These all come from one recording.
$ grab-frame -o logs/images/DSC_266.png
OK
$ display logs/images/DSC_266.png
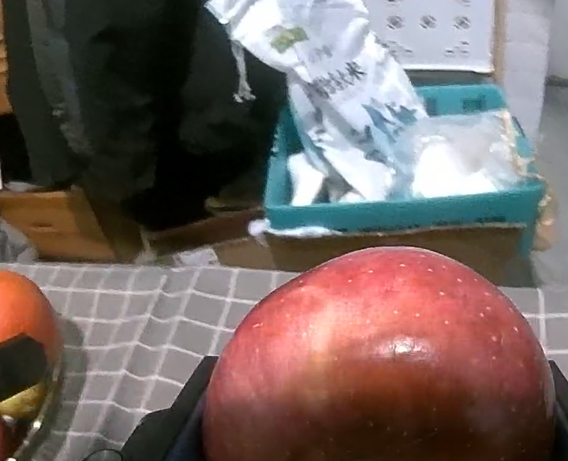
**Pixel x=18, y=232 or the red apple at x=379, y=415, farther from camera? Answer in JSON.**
{"value": "pixel x=18, y=232"}

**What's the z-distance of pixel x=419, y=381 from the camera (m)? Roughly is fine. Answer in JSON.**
{"value_m": 0.07}

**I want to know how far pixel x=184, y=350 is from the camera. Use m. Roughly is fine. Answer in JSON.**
{"value_m": 0.42}

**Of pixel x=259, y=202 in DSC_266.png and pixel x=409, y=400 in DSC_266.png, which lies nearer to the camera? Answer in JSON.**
{"value": "pixel x=409, y=400 in DSC_266.png"}

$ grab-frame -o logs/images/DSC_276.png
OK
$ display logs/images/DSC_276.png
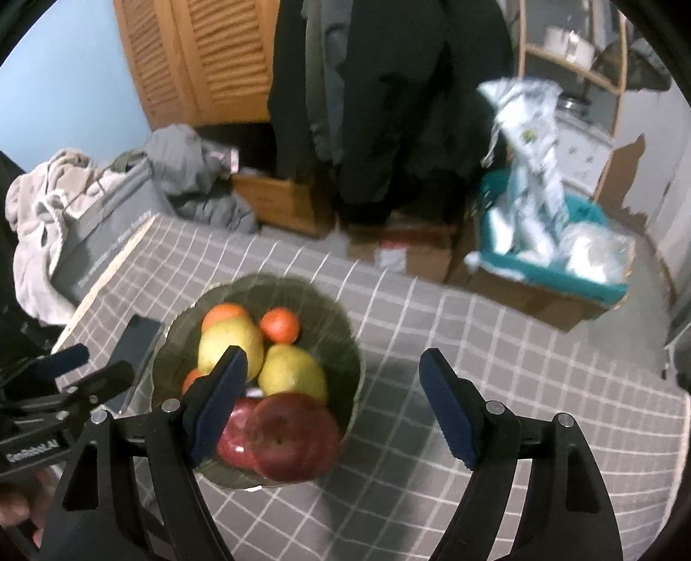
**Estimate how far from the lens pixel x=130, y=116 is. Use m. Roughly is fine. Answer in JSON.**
{"value_m": 0.70}

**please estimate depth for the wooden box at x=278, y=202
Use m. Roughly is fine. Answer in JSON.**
{"value_m": 0.85}

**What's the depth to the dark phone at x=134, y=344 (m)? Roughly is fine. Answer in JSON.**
{"value_m": 0.31}

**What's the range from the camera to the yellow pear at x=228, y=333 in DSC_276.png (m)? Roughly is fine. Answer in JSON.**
{"value_m": 0.22}

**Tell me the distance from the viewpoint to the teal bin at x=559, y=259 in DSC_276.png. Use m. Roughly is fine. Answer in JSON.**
{"value_m": 0.41}

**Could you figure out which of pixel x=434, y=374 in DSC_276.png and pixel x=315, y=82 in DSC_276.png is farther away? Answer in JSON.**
{"value": "pixel x=315, y=82 in DSC_276.png"}

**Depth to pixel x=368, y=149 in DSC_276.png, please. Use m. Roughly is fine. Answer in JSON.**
{"value_m": 0.45}

